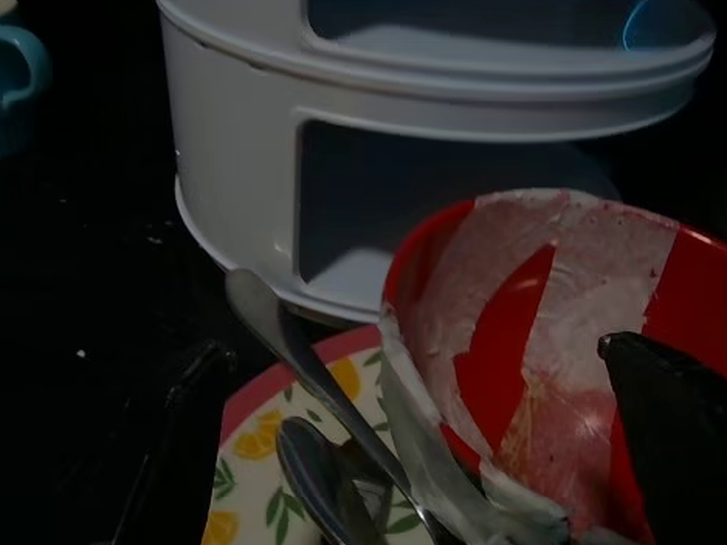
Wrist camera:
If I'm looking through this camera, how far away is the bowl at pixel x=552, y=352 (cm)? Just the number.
22.4
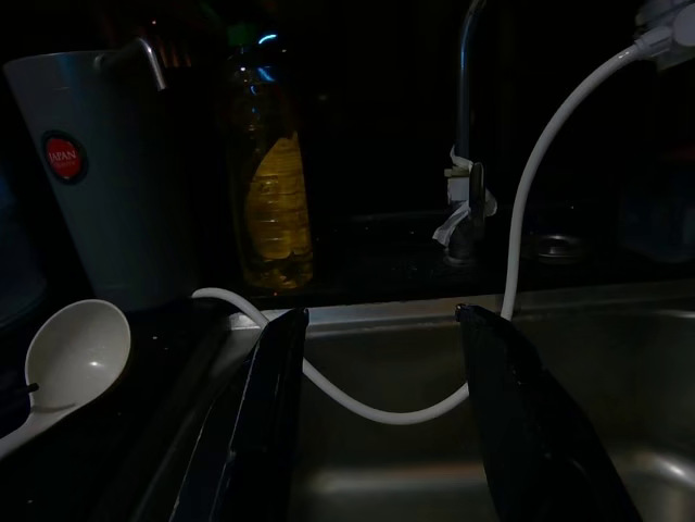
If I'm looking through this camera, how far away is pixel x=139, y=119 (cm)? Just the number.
38.3
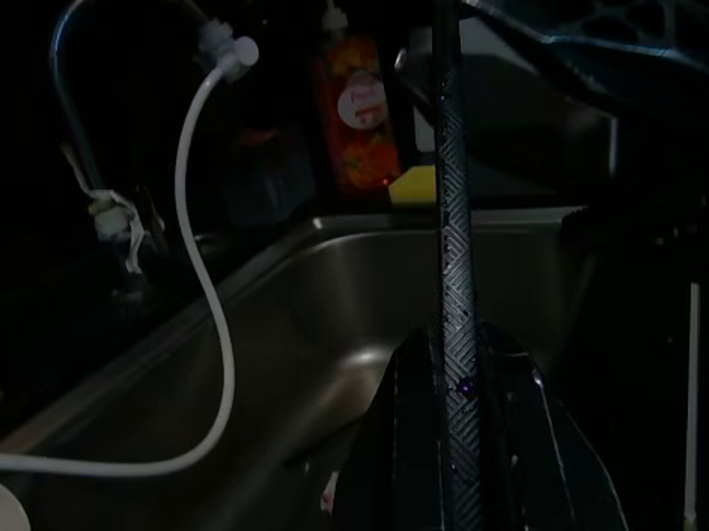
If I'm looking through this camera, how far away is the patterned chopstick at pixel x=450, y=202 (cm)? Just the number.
9.4
